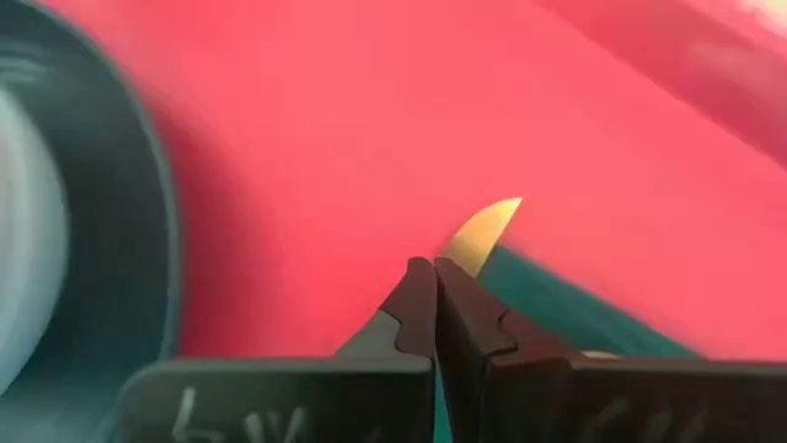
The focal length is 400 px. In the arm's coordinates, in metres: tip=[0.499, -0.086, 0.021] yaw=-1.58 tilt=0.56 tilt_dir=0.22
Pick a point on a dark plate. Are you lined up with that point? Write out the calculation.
Dark plate: at (111, 332)
Going straight down, the gripper lands at: (435, 290)
Offset right in the image ≈ -0.108 m
Offset up in the image ≈ -0.015 m
Image right, in the arm's axes = (cos(yaw), sin(yaw)) = (cos(-1.58), sin(-1.58)) = (-0.009, -1.000)
Image up, in the arm's axes = (-sin(yaw), cos(yaw)) = (1.000, -0.009)
Move = offset right * image right + offset up * image up = -0.108 * (-0.009, -1.000) + (-0.015) * (1.000, -0.009) = (-0.014, 0.108) m
Goal = tip + move = (0.499, -0.086) + (-0.014, 0.108) = (0.485, 0.022) m
Distance to move = sqrt((-0.014)^2 + 0.108^2) = 0.109 m
Lined up (within 0.02 m)? 0.109 >= 0.02, so no
